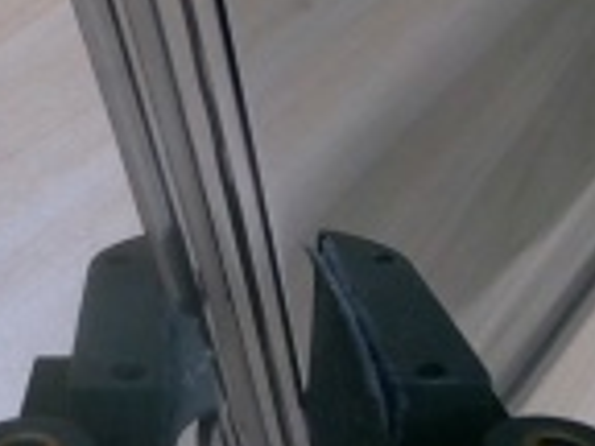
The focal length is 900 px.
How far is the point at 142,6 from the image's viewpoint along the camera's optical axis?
0.248 feet

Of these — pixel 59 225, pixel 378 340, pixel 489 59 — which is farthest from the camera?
pixel 489 59

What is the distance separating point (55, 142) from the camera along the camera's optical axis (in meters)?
0.194

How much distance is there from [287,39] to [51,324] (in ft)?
0.329

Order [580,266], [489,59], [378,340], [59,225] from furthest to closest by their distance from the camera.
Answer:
[489,59] > [580,266] > [59,225] > [378,340]

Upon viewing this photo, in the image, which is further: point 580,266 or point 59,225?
point 580,266

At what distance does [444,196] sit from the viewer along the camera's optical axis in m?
0.222

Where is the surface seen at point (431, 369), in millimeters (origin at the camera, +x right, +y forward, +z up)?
(11, 82, -13)

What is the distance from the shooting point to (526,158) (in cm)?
23.6

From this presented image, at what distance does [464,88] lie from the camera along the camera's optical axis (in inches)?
9.55

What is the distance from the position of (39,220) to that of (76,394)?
4.48 inches

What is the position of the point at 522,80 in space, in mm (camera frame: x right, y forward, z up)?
(58, 251, 38)

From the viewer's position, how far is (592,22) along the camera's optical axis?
272mm

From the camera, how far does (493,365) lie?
0.662 feet

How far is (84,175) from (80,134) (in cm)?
1.1

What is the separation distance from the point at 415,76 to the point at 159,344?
16.9 centimetres

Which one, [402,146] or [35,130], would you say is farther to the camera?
[402,146]

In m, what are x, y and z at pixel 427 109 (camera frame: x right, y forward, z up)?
(0.031, 0.234, 0.028)

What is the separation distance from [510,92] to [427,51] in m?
0.024

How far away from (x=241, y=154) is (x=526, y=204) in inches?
6.13

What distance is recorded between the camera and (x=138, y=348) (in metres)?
0.082

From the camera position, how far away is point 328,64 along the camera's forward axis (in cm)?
23.3

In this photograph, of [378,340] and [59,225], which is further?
[59,225]
